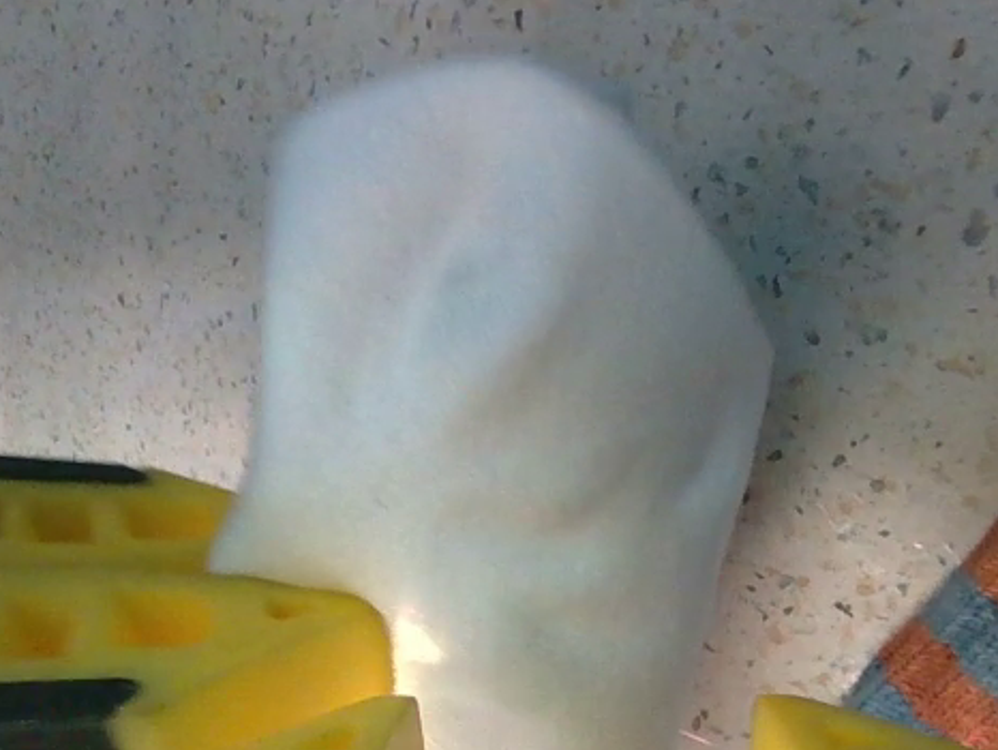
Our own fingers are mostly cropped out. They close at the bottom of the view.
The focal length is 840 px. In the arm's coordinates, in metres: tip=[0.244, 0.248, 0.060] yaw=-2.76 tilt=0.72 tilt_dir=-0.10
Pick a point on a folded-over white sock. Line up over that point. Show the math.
Folded-over white sock: at (515, 376)
Spot straight below the gripper: (678, 678)
Error right in the image ≈ -0.011 m
Error up in the image ≈ 0.040 m
Image right, in the arm's axes = (cos(yaw), sin(yaw)) = (cos(-2.76), sin(-2.76)) = (-0.928, -0.372)
Image up, in the arm's axes = (-sin(yaw), cos(yaw)) = (0.372, -0.928)
Move = error right * image right + error up * image up = -0.011 * (-0.928, -0.372) + 0.040 * (0.372, -0.928) = (0.025, -0.033) m
New position = tip + move = (0.244, 0.248) + (0.025, -0.033) = (0.269, 0.215) m
Length of the move = sqrt(0.025^2 + (-0.033)^2) = 0.041 m
Lined up already (within 0.02 m)? 0.041 >= 0.02, so no
